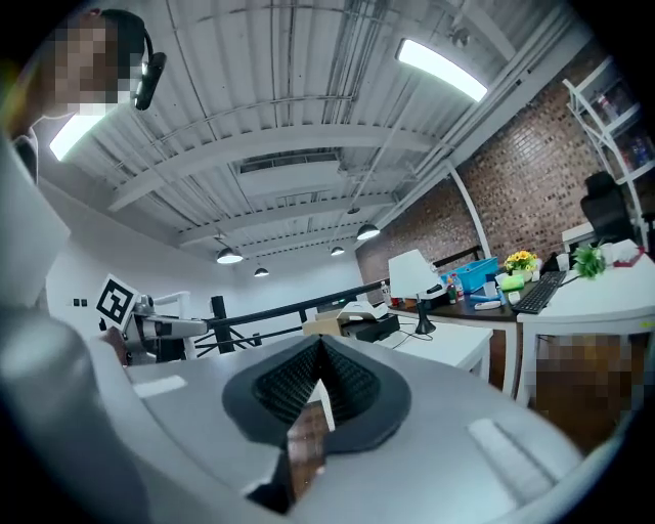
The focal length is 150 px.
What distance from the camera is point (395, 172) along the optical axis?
102.25 inches

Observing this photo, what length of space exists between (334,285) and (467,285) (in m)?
4.804

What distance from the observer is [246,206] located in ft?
9.614

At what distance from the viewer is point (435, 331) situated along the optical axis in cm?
54.8

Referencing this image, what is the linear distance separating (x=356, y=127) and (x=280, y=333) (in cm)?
265.1

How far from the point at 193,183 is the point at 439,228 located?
15.073ft

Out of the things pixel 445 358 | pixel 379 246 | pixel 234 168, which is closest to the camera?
pixel 445 358

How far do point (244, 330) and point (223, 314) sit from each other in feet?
9.657

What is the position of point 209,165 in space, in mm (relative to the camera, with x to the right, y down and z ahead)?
(-1331, -1079, 1398)

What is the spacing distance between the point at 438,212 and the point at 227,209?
435.7 centimetres

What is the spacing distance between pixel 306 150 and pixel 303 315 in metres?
2.200

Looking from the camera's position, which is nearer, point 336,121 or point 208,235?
point 336,121

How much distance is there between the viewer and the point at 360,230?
3.283 m

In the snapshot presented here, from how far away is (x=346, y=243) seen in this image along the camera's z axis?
5929mm

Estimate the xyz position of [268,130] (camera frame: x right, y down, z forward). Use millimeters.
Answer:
(-659, -1530, 1490)

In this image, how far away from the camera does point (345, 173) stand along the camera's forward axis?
7.522 feet

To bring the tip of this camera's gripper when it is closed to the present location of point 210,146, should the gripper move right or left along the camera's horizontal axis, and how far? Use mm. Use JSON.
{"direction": "left", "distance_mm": 1327}

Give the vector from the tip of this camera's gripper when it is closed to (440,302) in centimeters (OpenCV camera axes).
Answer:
(76.8, 23.8, 73.9)

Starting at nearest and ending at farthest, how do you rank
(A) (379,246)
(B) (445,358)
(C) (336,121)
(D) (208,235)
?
(B) (445,358), (C) (336,121), (D) (208,235), (A) (379,246)

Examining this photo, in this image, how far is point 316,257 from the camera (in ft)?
18.639

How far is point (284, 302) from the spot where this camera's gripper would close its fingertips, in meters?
5.374

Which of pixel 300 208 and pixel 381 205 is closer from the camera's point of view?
pixel 300 208

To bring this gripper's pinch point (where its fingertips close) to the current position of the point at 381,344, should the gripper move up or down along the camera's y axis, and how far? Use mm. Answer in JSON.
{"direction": "down", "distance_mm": 335}

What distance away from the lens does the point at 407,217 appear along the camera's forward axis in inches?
143.01

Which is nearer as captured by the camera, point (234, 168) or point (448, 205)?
point (234, 168)

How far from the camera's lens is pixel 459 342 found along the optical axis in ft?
1.293

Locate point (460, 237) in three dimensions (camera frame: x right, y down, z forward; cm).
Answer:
(258.2, -37.5, 235.9)
